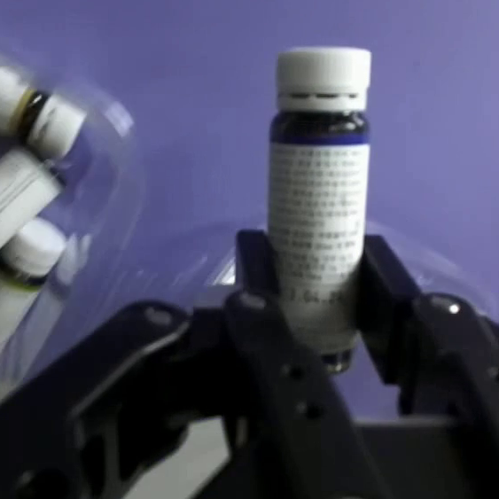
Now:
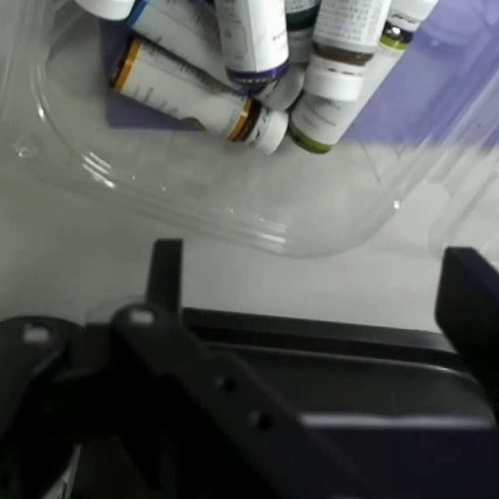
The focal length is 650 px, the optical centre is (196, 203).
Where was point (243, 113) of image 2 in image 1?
out of view
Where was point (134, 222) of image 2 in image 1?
out of view
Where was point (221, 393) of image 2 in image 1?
on the gripper
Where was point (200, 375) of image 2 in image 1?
on the gripper
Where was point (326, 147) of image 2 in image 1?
out of view
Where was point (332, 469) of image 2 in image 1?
on the gripper
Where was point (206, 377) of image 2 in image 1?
on the gripper
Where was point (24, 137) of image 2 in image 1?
out of view
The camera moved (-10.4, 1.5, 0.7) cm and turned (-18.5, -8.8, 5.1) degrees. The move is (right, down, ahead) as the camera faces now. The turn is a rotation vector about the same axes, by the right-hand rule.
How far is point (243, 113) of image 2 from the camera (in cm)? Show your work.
Match in image 1: out of view, so can't triangulate
Depth: about 27.3 cm
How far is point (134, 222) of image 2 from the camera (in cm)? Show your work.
Match in image 1: out of view, so can't triangulate
Depth: about 34.6 cm
